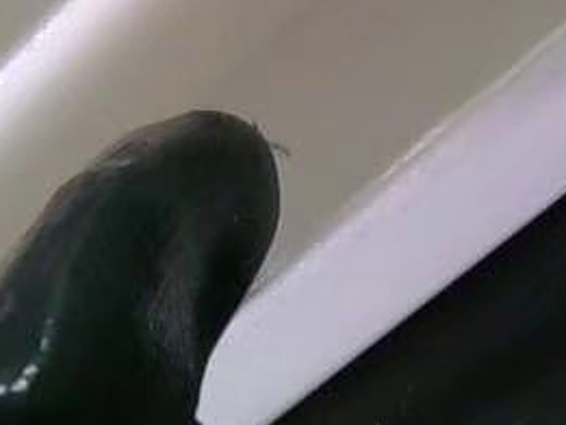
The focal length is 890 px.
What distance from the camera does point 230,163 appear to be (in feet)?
0.296

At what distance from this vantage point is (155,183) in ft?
0.256

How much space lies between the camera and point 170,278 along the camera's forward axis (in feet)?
0.247

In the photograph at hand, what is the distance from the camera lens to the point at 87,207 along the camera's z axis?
7.4cm

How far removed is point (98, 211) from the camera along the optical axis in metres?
0.074

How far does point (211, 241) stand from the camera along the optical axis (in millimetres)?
84

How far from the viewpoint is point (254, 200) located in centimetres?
9.6

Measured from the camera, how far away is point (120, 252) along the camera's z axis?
7.1cm

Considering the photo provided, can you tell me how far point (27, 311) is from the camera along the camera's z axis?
66mm
